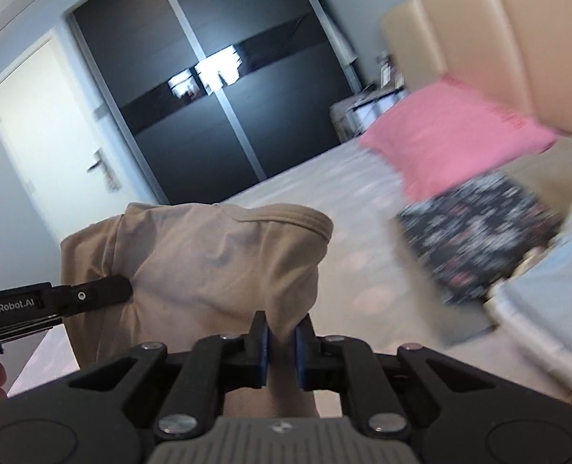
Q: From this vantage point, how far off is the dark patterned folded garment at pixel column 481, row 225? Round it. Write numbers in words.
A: Fifty centimetres
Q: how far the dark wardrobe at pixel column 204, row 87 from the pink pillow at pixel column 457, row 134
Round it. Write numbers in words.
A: Two hundred three centimetres
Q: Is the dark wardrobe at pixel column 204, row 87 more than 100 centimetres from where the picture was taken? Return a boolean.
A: True
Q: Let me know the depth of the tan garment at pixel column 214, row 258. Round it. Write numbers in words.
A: Seventeen centimetres
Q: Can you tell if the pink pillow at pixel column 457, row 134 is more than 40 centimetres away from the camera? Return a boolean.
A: True
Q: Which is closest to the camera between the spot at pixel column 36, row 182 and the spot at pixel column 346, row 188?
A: The spot at pixel column 346, row 188
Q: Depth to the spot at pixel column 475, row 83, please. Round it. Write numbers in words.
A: One hundred nine centimetres
